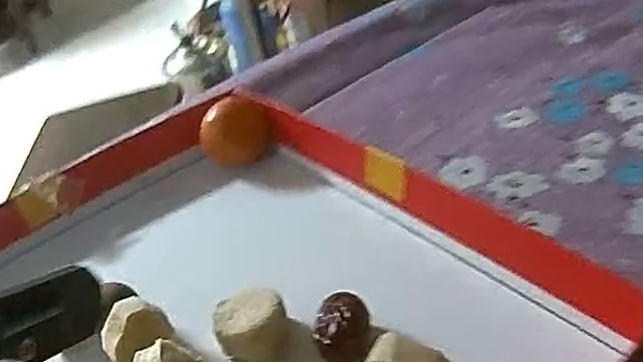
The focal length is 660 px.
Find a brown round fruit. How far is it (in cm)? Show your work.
Position in the image: (235, 133)
Opposite edges: (199, 132), (271, 132)
Size in the image = 271 - 199 = 72 px
Physical size ≈ 3.6 cm
Distance from the camera = focal length · physical size / size in the image = 660 · 3.6 / 72 = 33.0 cm
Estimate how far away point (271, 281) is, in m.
0.261
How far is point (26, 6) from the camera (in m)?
3.067
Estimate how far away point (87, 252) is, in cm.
29.4
